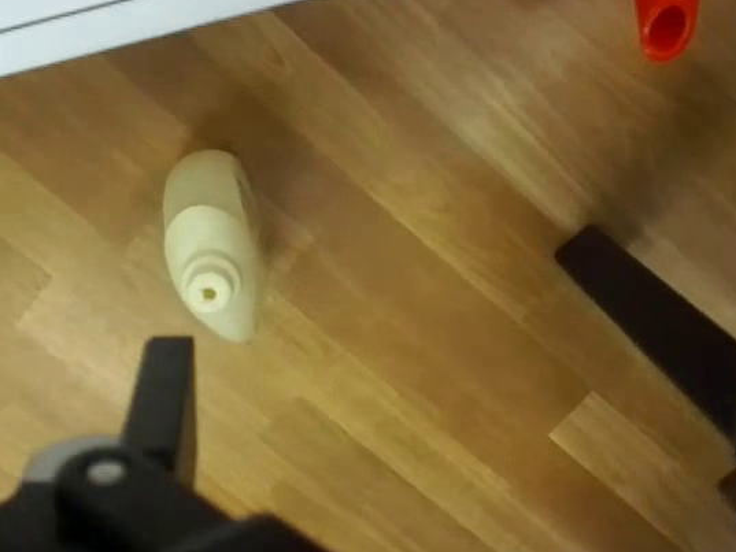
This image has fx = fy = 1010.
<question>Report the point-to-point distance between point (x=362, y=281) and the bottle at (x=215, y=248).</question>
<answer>10.6 cm</answer>
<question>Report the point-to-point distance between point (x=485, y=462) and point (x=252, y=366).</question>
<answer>10.6 cm</answer>
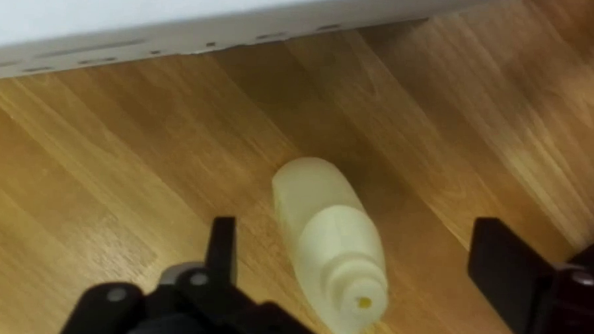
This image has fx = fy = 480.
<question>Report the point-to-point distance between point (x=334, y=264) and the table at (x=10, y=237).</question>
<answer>15.2 cm</answer>
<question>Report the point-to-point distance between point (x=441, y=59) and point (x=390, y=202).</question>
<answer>6.6 cm</answer>
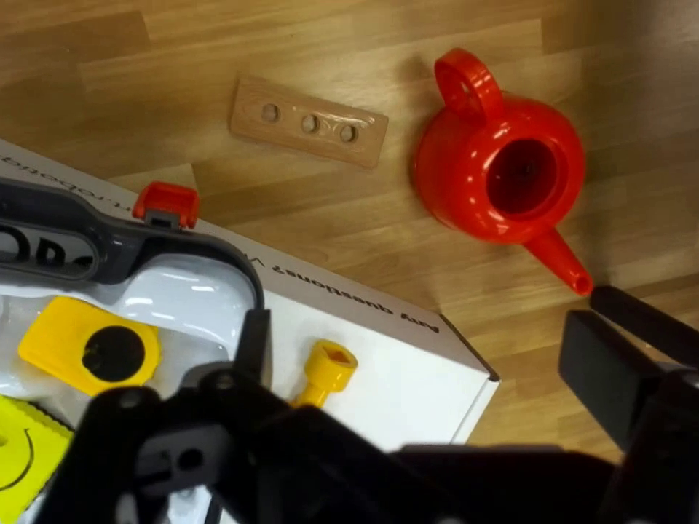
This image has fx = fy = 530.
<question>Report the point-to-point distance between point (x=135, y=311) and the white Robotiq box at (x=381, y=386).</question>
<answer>17.2 cm</answer>
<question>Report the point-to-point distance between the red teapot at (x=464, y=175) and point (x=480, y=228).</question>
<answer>4.0 cm</answer>
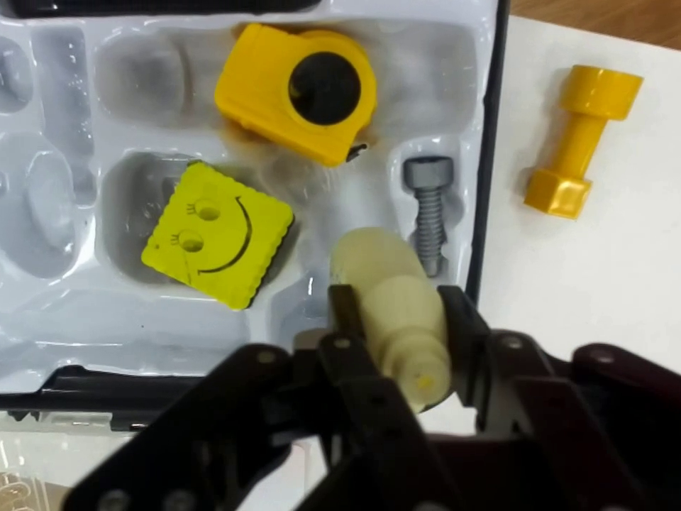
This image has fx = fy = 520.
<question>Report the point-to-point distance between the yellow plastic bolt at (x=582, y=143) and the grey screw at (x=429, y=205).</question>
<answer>8.5 cm</answer>
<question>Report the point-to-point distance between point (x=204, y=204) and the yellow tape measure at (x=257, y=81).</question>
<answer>5.5 cm</answer>
